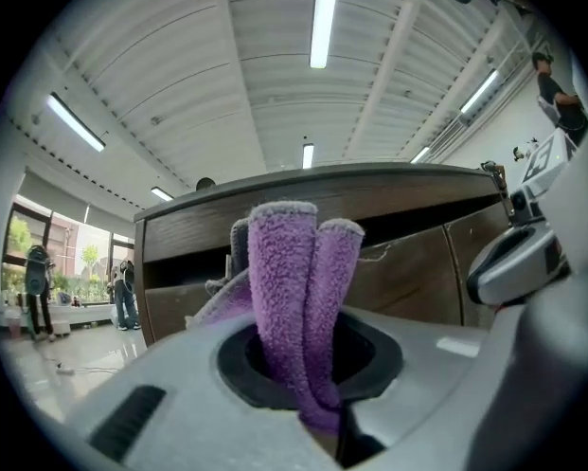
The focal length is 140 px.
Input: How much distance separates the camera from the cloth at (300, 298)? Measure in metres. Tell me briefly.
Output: The cloth at (300, 298) is at a depth of 0.080 m.
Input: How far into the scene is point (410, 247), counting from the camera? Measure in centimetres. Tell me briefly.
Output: From the lens, point (410, 247) is about 12.4 cm away.
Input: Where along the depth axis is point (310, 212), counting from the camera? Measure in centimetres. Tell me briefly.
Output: Point (310, 212) is at a depth of 7.9 cm.
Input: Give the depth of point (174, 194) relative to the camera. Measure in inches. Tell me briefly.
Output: The camera sees point (174, 194) at a depth of 110.1 in.
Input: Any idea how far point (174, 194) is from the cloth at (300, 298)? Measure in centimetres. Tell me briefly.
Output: The direct distance between point (174, 194) and the cloth at (300, 298) works out to 405.3 cm.
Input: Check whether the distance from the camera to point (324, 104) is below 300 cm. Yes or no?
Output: Yes.
